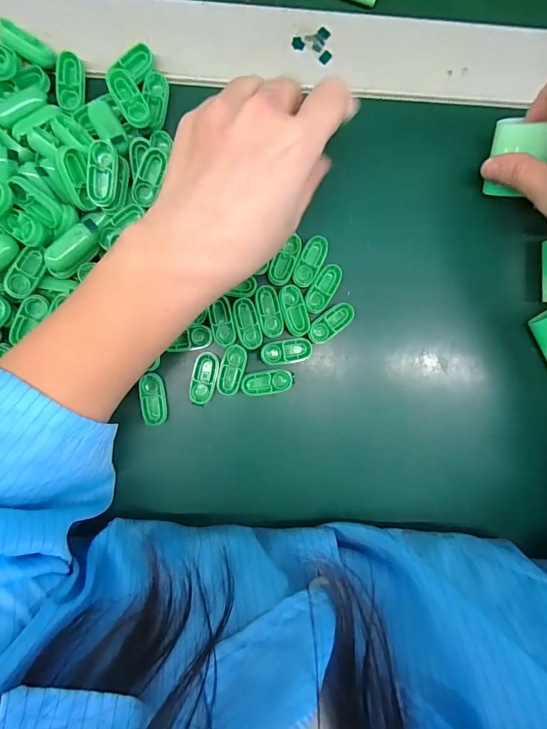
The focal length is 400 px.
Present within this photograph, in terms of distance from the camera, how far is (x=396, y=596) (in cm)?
22.4

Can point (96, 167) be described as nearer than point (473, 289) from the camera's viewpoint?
Yes

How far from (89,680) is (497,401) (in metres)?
0.31

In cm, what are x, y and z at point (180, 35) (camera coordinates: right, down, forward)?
(-6.0, -20.8, 26.7)

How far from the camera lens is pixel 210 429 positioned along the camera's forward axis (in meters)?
0.32

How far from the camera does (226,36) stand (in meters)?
0.27

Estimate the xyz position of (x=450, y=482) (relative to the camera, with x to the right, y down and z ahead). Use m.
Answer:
(0.143, 0.098, 0.323)

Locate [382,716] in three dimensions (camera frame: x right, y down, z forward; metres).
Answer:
(0.049, 0.160, 0.175)

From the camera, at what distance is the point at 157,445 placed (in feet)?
0.96

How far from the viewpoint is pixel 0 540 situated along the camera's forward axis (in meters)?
0.17

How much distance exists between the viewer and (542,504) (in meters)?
0.30

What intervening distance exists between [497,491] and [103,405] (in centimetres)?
29.4

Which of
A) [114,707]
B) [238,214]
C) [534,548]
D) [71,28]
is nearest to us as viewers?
[114,707]

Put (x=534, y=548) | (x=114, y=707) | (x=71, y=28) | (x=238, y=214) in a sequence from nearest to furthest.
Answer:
(x=114, y=707), (x=238, y=214), (x=71, y=28), (x=534, y=548)

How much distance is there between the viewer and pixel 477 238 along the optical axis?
30.6 centimetres

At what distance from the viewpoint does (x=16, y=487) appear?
19.3cm

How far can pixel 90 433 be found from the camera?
209 mm

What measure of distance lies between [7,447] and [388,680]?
0.694 ft

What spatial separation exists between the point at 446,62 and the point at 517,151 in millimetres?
87

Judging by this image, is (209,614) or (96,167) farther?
(96,167)

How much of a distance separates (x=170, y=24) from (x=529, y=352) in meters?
0.33

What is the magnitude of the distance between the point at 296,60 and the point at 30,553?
326 mm

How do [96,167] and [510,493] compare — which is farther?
[510,493]
